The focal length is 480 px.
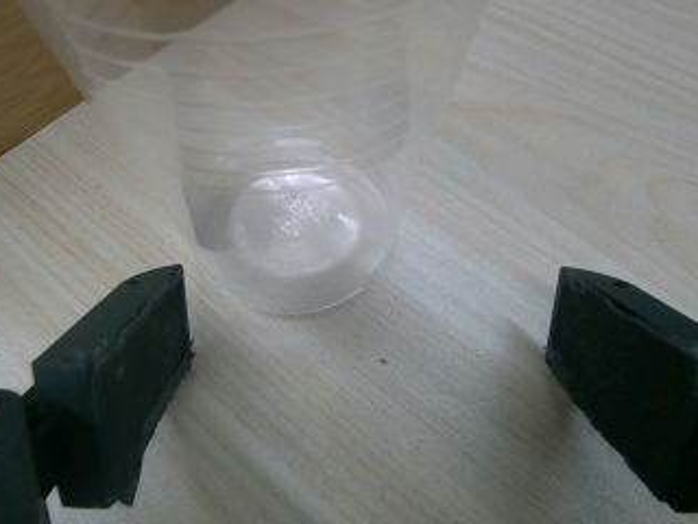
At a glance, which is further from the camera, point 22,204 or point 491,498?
point 22,204

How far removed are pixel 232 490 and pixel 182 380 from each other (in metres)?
0.024

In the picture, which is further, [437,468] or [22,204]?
[22,204]

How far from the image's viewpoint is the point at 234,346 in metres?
0.104

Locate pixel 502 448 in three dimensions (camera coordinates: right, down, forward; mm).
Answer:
(31, 37, 96)

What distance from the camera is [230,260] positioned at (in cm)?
11.1

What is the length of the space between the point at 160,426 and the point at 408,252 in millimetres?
68

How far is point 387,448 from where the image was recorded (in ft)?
0.311

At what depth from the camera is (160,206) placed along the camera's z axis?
0.121 meters

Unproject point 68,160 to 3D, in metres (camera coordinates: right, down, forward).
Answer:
(-0.078, -0.028, 0.127)

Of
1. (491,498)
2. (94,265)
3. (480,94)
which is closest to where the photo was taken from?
(491,498)

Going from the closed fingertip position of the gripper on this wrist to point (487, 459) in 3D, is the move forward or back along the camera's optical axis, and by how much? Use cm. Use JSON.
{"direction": "back", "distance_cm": 1.8}

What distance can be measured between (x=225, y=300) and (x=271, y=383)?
0.074 ft

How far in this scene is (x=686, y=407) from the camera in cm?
6.2

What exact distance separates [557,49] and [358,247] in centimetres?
10.2

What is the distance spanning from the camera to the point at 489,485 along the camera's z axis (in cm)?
9.2

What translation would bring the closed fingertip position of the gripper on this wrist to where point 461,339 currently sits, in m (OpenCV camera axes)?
(0.021, 0.011, -0.006)

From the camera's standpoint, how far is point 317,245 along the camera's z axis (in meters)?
0.112

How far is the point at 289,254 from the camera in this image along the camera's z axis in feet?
0.363

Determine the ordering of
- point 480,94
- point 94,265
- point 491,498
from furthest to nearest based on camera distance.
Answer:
point 480,94, point 94,265, point 491,498

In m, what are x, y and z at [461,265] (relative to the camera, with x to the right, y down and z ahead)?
(0.027, 0.001, 0.116)

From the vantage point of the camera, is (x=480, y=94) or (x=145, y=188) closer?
(x=145, y=188)

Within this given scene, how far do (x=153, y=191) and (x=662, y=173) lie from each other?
13.7cm

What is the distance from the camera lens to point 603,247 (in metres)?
0.120

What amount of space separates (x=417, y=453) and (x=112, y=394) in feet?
0.197

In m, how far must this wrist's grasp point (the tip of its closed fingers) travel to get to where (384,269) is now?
0.007

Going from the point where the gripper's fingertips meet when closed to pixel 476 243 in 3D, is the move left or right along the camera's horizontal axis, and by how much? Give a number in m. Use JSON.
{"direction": "right", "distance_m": 0.028}
